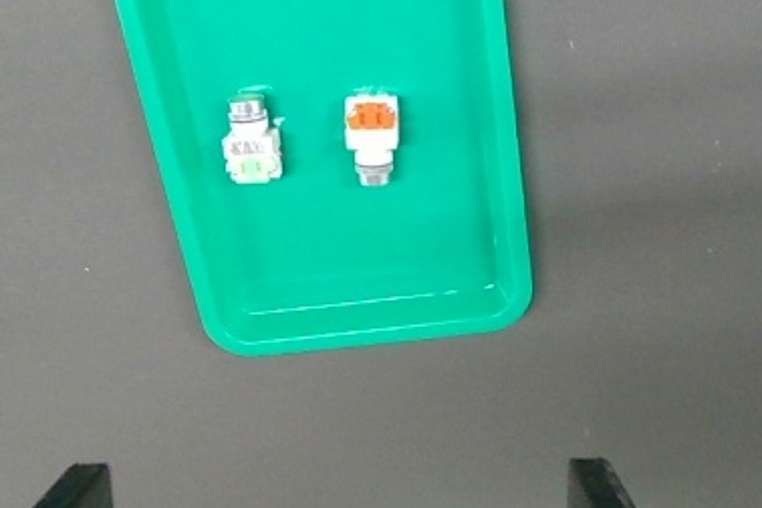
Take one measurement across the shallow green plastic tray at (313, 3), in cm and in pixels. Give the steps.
Actual size ≈ 26.6 cm
Opposite edges: (156, 149), (512, 98)
Apparent size = sqrt((512 - 156)^2 + (149 - 98)^2) = 360 px
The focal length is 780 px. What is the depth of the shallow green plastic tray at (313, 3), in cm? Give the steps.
Distance from the camera = focal length * actual size / apparent size = 780 * 26.6 / 360 = 57.6 cm
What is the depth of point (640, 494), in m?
0.702
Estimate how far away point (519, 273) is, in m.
0.598
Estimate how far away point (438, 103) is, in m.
0.582
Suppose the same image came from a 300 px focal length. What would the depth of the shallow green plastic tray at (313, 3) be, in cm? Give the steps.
Distance from the camera = focal length * actual size / apparent size = 300 * 26.6 / 360 = 22.2 cm
